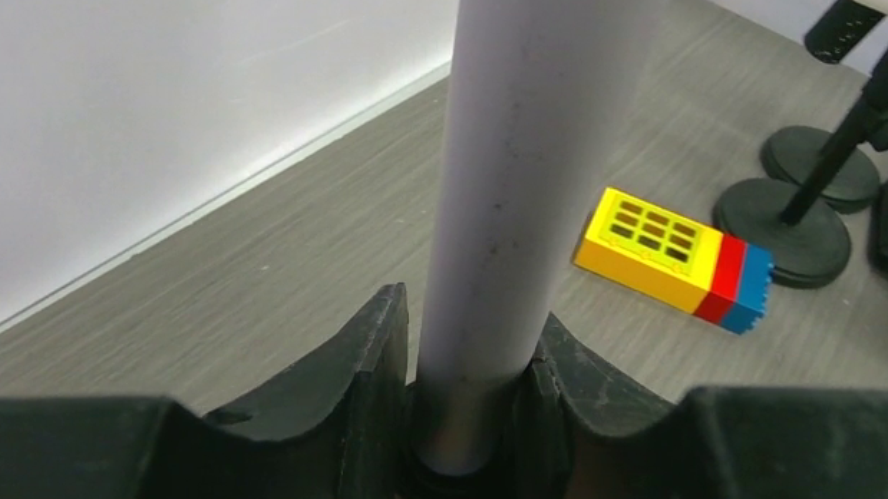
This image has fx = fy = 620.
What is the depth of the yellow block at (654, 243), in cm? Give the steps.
Physical size ≈ 6.9 cm
Edges: (635, 289), (668, 211)
Size in the image = √((668 - 635)² + (289 - 211)²) = 85 px
Depth = focal length × physical size / size in the image = 620 × 6.9 / 85 = 50.3 cm
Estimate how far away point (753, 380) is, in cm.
43.5
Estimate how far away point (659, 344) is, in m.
0.446
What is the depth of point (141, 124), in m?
0.415
